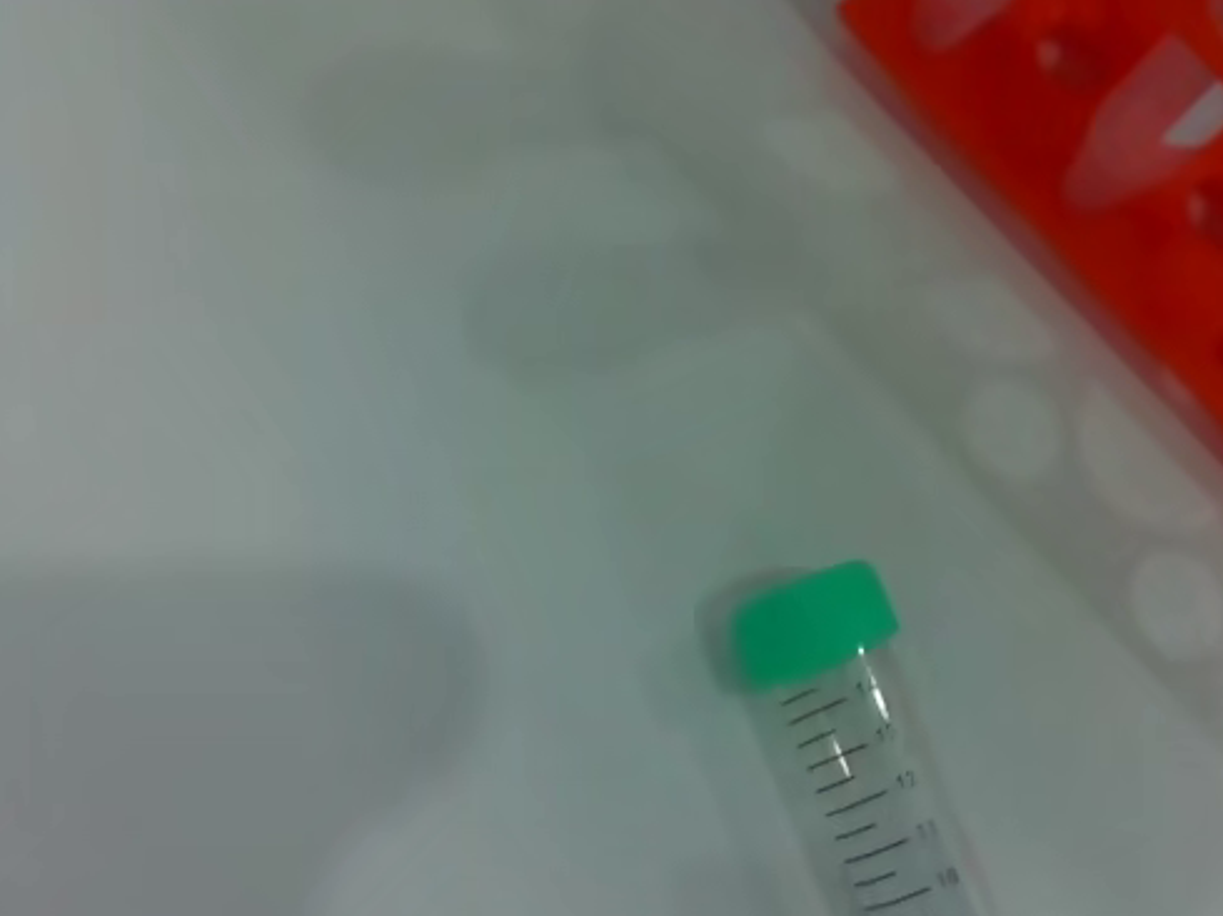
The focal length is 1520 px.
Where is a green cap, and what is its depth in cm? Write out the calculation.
Location: (812, 620)
Endpoints: (736, 654), (887, 594)
Size in the image = sqrt((887 - 736)^2 + (654 - 594)^2) = 162 px
Actual size: about 2.0 cm
Depth = focal length * actual size / size in the image = 1520 * 2.0 / 162 = 18.8 cm
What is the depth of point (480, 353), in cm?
19.8
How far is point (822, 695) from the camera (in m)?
0.189
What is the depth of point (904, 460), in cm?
21.4
